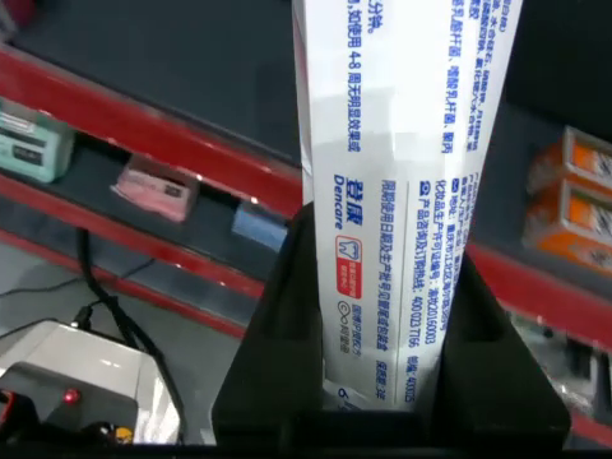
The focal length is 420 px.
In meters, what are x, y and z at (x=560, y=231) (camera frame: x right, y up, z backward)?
(0.165, -0.001, -0.260)

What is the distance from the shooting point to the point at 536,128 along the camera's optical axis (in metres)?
0.354

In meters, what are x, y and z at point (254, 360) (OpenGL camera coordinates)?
(-0.009, -0.024, -0.077)

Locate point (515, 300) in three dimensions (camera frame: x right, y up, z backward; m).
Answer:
(0.157, -0.053, -0.302)

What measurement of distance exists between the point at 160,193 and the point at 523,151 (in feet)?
1.703

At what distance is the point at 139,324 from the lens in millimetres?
1132

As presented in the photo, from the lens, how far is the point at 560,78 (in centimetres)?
37.4

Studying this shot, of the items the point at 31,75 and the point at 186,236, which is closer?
the point at 31,75

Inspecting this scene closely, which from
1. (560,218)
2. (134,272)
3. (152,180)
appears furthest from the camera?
(134,272)

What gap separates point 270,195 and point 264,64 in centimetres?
10.4

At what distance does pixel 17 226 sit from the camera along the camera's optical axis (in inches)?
39.65

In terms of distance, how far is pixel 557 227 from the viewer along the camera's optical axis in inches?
10.22

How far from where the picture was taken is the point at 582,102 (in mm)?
373

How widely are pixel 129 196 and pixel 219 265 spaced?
0.576 feet

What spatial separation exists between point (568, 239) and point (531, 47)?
0.702ft

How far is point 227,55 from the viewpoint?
12.97 inches

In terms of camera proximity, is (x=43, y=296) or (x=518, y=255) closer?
(x=518, y=255)

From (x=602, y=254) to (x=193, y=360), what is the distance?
1.043m

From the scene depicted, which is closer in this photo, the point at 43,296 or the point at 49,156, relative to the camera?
the point at 49,156

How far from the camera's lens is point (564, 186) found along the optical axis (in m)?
0.265

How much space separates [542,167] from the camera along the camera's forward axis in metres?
0.300

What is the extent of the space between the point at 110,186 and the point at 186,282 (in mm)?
389

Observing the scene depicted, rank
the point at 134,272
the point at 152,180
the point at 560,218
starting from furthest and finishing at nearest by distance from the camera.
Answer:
the point at 134,272, the point at 152,180, the point at 560,218
